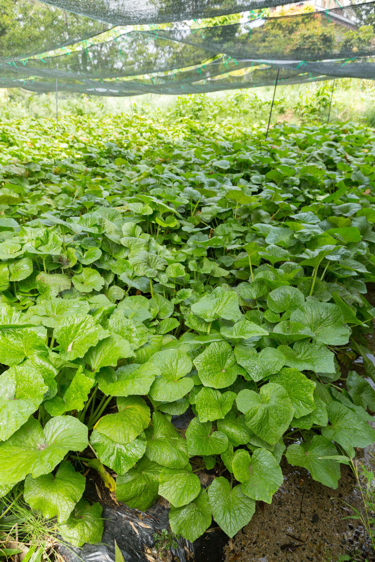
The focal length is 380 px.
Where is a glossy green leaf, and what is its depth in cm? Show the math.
Position in the image: (230, 505)
Endpoints: (215, 478), (241, 527)
Span in pixels = √((241 - 215)² + (527 - 478)²) = 55 px
True span ≈ 12.9 cm
Distance from the camera = focal length × true span / span in pixels = 380 × 12.9 / 55 = 89.1 cm
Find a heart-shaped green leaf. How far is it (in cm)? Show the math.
Position in the image: (55, 491)
Endpoints: (28, 503), (85, 479)
Span in pixels = √((85 - 28)² + (503 - 479)²) = 62 px
True span ≈ 13.1 cm
Distance from the camera = focal length × true span / span in pixels = 380 × 13.1 / 62 = 80.3 cm
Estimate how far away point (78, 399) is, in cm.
87.4
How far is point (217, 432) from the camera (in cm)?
94.7
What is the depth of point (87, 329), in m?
0.984
